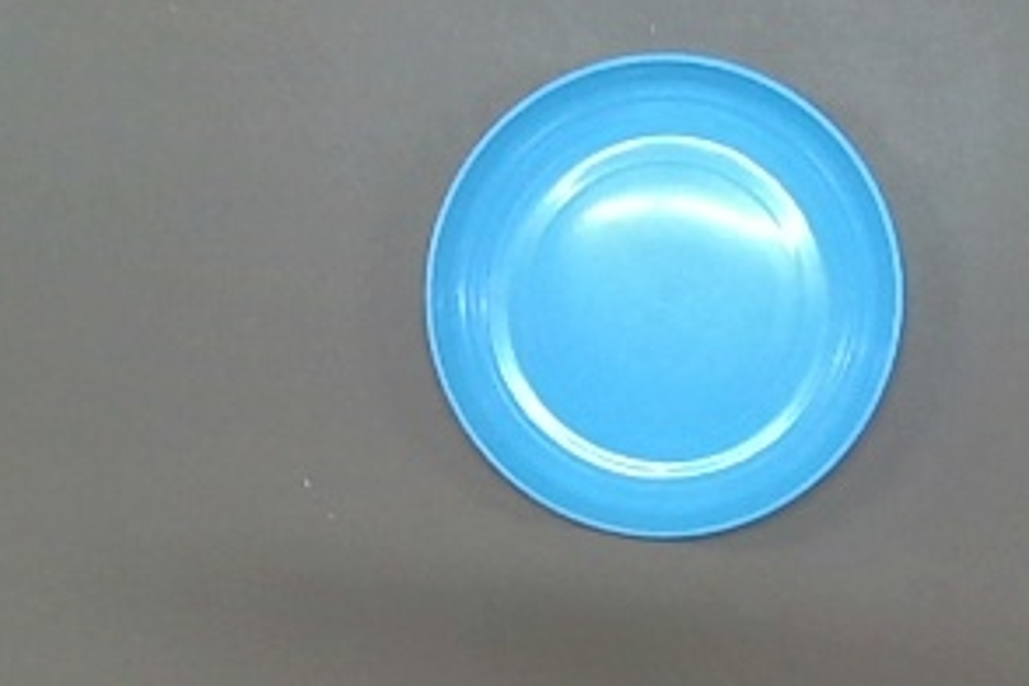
Input: Could you tell me whether the blue plate seen at (663, 288) would fit into a gap 36 centimetres wide? (Y/N)
Output: Y
Input: Camera-to-blue plate seen at (663, 288) range, in cm? Reply in plain English.
Output: Its depth is about 57.2 centimetres.
